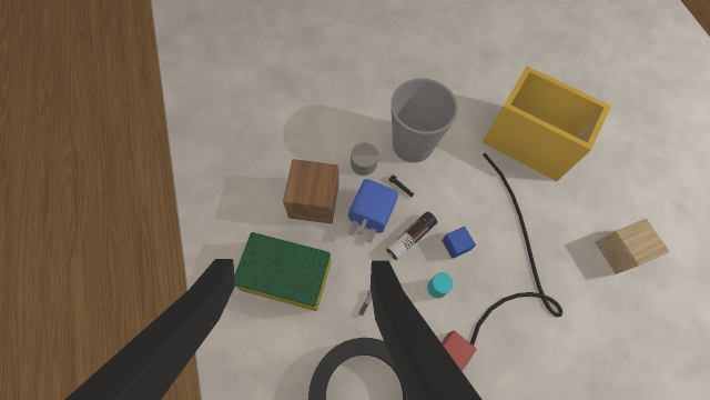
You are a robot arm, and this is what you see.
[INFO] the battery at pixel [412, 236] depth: 456 millimetres.
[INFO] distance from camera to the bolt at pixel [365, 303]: 437 millimetres.
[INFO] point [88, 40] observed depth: 1737 millimetres.
